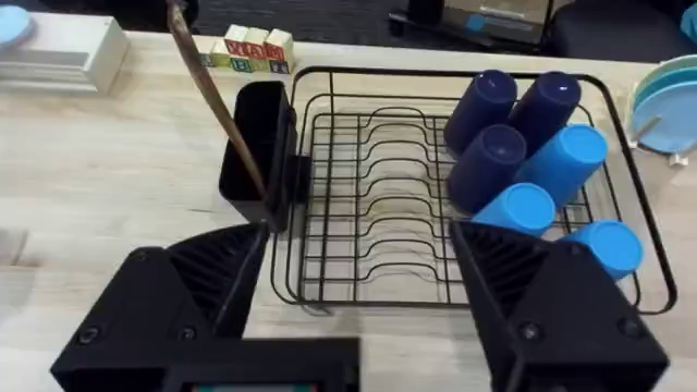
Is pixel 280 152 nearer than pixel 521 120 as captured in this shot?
Yes

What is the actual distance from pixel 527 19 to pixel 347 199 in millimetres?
1699

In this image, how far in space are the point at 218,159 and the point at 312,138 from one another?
0.440ft

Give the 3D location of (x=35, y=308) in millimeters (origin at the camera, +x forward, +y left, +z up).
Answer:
(465, 371, -139)

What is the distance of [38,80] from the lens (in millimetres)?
598

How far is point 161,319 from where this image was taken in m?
0.121

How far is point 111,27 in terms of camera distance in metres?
0.609

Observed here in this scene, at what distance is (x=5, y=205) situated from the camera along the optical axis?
1.720 feet

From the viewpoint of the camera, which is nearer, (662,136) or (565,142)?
(565,142)

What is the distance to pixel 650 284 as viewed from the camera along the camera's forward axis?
1.591 ft

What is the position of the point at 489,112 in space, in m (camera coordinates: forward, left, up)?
(0.461, -0.158, 0.090)

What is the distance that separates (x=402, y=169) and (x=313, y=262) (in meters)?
0.179

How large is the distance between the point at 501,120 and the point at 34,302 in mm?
590

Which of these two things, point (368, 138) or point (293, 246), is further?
point (368, 138)

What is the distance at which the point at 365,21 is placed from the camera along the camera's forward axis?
1.971 meters

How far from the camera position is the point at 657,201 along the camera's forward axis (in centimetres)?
53.7

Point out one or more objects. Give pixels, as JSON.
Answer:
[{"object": "black wire rack", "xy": [369, 206]}]

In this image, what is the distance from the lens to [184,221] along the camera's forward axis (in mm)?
517
